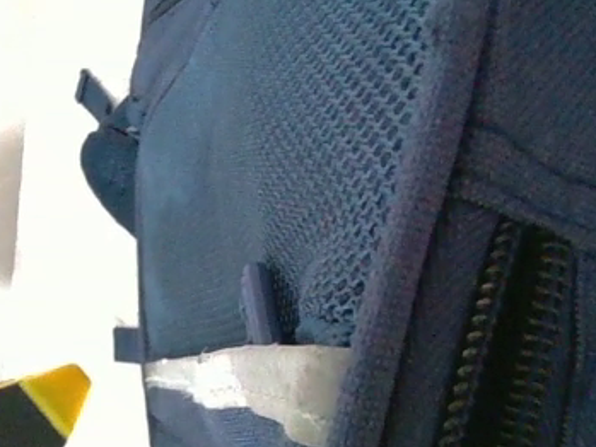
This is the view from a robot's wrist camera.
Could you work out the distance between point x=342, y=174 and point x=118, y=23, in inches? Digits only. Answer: 18.2
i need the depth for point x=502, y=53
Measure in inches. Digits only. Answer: 2.8
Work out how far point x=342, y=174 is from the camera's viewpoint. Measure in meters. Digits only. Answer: 0.087
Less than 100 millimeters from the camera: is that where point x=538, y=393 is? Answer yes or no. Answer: Yes.
